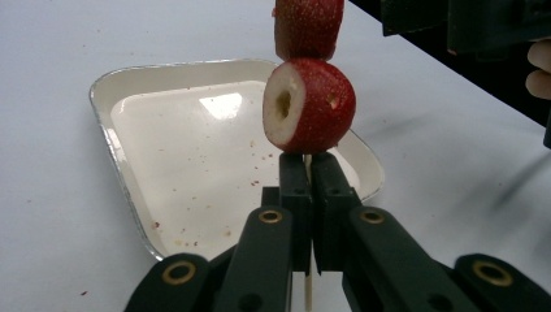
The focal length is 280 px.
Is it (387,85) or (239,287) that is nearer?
(239,287)

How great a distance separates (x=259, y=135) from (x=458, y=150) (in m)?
0.197

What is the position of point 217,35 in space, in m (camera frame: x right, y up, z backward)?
(-0.061, 0.126, -0.294)

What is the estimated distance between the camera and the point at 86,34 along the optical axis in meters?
0.232

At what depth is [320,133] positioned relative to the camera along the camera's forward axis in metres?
0.087

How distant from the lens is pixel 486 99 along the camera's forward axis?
1.230ft

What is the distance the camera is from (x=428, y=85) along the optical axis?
0.357 m

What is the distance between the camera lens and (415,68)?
1.263 feet

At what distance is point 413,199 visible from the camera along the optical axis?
202 mm

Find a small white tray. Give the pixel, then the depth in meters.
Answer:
(122, 150), 0.159 meters

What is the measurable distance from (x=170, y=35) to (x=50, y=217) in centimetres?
20.0

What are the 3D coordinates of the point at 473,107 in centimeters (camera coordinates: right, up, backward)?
(24.4, 6.0, -34.5)

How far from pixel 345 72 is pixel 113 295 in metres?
0.292

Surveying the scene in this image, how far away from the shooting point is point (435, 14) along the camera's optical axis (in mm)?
187

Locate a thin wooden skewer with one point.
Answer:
[308,286]

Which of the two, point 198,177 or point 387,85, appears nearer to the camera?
point 198,177

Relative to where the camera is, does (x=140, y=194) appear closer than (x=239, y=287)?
No

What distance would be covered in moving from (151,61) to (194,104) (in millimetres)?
65

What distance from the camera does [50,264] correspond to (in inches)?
4.52
